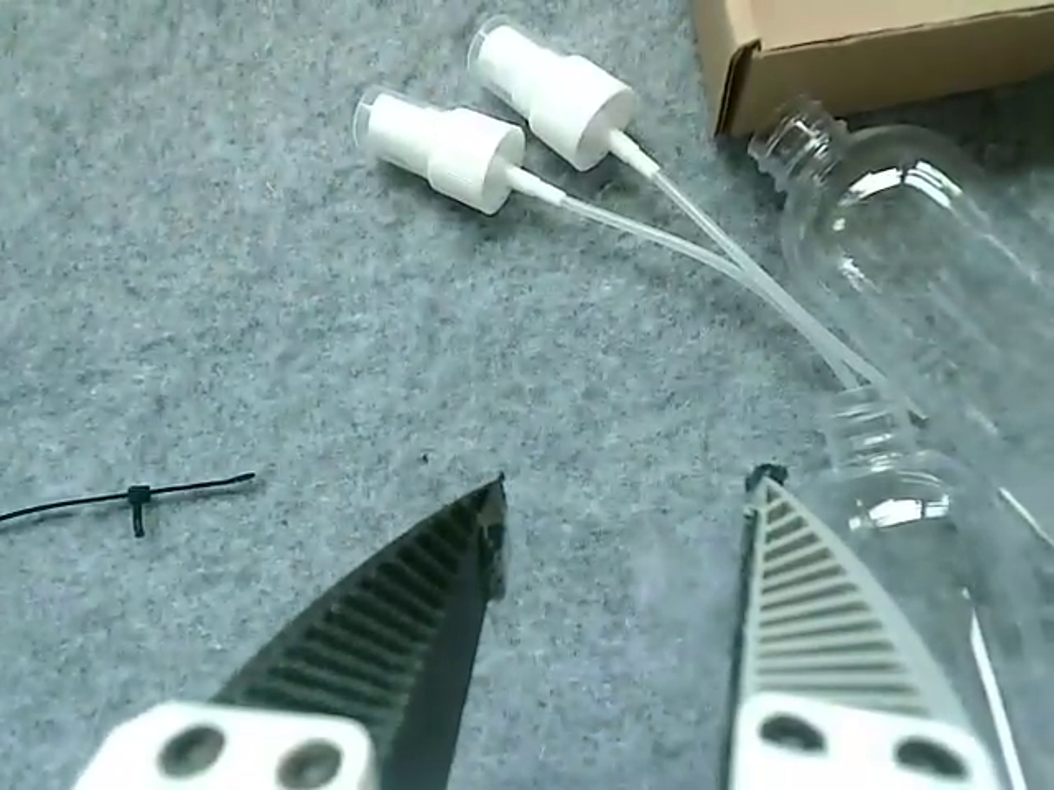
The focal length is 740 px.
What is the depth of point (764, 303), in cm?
18.7
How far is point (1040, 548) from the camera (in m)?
0.171
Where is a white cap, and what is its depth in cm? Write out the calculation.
Location: (463, 148)
Edges: (356, 115), (507, 172)
Size in pixels = sqrt((507 - 356)^2 + (172 - 115)^2) = 161 px
True size ≈ 4.3 cm
Depth = focal length * true size / size in pixels = 740 * 4.3 / 161 = 19.8 cm
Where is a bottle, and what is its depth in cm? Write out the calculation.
Location: (916, 262)
Edges: (876, 366), (1035, 222)
Size in pixels = sqrt((1035 - 876)^2 + (366 - 222)^2) = 215 px
True size ≈ 4.9 cm
Depth = focal length * true size / size in pixels = 740 * 4.9 / 215 = 16.9 cm
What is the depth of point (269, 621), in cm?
20.1
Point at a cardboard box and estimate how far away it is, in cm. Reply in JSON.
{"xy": [858, 56], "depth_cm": 15.6}
